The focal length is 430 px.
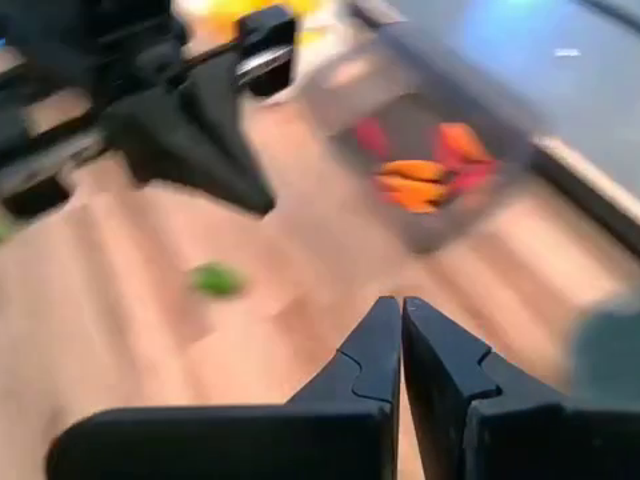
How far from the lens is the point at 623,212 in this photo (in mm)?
329

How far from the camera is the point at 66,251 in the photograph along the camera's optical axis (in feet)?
1.568

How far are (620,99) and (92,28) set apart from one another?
1695 mm

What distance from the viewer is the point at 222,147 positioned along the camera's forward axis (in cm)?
21.5

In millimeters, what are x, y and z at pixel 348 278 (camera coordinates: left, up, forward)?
(-26, -34, 382)

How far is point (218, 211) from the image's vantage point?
455 mm

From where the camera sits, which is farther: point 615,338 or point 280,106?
point 280,106

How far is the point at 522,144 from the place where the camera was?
0.366m

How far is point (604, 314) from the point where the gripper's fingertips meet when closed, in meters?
0.250

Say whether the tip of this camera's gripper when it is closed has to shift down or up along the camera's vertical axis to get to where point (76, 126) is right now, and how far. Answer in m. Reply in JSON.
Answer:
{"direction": "up", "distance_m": 0.072}

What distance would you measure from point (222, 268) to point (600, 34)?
6.021ft

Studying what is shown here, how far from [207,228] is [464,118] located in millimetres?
281

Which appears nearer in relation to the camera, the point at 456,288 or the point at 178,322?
the point at 456,288

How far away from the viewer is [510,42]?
1.644m

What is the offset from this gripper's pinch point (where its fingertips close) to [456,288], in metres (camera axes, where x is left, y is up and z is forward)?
(-0.093, -0.022, 0.245)

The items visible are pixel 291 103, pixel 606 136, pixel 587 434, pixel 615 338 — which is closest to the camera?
pixel 587 434

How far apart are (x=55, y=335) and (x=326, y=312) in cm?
26.0

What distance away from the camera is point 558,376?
0.301 m

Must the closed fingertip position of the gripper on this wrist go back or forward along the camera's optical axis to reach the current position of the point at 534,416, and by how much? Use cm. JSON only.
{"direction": "back", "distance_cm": 6.7}

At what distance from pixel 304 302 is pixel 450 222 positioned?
0.481 feet

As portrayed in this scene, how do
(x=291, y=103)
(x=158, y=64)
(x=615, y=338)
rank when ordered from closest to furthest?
1. (x=158, y=64)
2. (x=615, y=338)
3. (x=291, y=103)

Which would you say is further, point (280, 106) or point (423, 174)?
point (280, 106)

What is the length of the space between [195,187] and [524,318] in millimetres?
262

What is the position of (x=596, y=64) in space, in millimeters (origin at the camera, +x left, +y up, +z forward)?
(-1023, 651, 1488)

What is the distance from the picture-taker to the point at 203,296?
41.0 cm

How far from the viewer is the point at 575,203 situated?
1.177 feet

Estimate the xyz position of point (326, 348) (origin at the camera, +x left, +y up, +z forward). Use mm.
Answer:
(-6, -89, 357)
